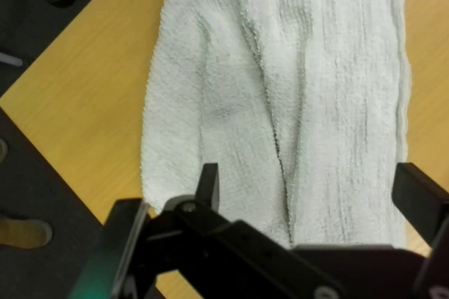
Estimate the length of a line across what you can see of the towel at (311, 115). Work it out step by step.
True span ≈ 22.2 cm
Opposite edges: (143, 115), (405, 115)
Span in pixels = 405 - 143 = 262 px
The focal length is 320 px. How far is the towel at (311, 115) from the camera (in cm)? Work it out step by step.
Distance from the camera = focal length · true span / span in pixels = 320 · 22.2 / 262 = 27.1 cm
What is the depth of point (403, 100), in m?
0.27
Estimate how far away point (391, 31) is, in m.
0.26
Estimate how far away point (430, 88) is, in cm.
26.7
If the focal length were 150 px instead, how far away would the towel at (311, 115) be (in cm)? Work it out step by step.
Distance from the camera = focal length · true span / span in pixels = 150 · 22.2 / 262 = 12.7 cm
